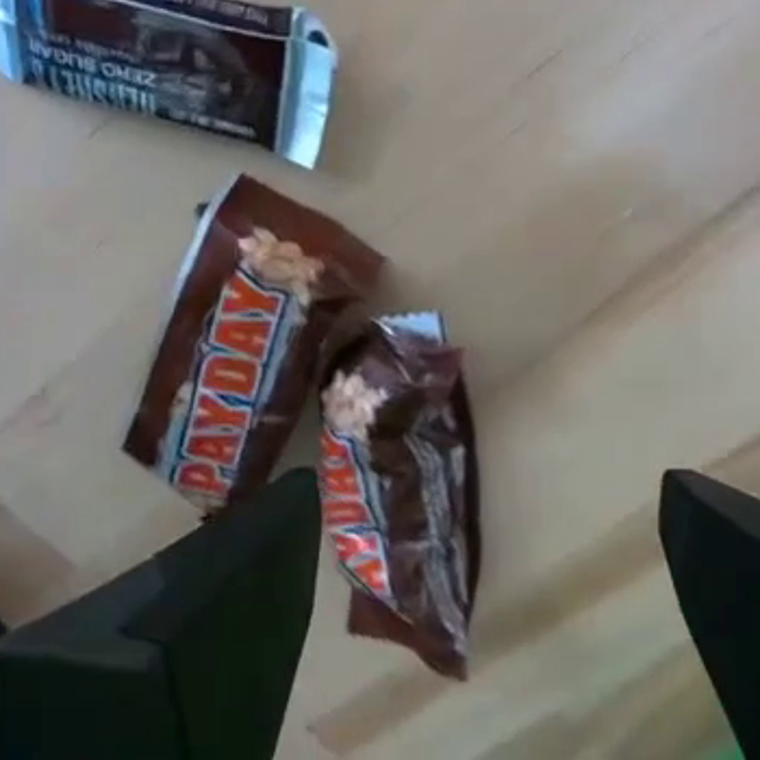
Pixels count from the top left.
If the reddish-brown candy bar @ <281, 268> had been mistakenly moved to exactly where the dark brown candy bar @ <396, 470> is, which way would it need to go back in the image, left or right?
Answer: left
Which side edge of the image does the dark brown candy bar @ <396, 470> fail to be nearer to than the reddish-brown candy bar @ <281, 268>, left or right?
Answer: left
